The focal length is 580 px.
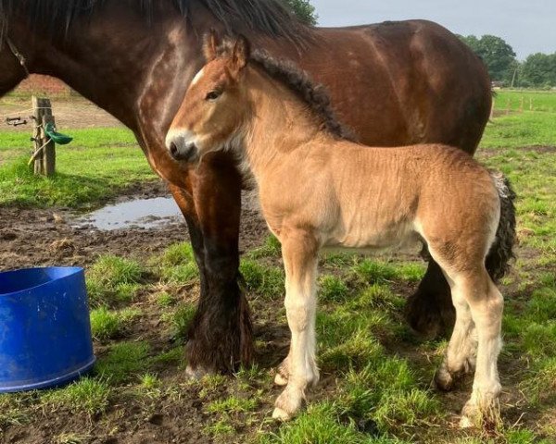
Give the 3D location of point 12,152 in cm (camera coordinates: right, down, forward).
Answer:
(-568, -150, 1249)

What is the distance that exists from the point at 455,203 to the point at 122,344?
2.53 meters

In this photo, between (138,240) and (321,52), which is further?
(138,240)

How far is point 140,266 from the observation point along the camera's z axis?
5555 mm

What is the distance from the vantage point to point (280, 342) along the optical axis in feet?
13.5

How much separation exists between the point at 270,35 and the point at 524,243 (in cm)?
408

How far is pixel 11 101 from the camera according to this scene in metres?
24.3

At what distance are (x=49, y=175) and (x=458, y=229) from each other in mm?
7732

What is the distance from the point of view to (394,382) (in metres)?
3.36

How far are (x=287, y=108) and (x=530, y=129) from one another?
71.8 feet

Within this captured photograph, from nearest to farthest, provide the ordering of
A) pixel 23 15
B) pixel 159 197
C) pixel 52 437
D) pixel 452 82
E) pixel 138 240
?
pixel 52 437, pixel 23 15, pixel 452 82, pixel 138 240, pixel 159 197

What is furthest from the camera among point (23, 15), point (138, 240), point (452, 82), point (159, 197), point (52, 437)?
point (159, 197)

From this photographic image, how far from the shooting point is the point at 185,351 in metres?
3.81

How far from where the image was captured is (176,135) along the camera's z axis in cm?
291

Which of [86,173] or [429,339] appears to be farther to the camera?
[86,173]

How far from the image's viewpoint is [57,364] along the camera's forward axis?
11.3 ft

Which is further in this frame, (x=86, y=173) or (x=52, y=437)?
(x=86, y=173)

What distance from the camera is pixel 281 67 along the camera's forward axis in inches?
123

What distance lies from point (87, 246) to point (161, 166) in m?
3.15

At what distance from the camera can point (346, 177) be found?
2.99 m

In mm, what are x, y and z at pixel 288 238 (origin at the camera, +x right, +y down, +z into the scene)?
(54, 82, 2969)

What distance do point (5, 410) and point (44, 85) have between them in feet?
34.3

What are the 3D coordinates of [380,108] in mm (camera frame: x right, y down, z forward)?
(707, -783, 4031)
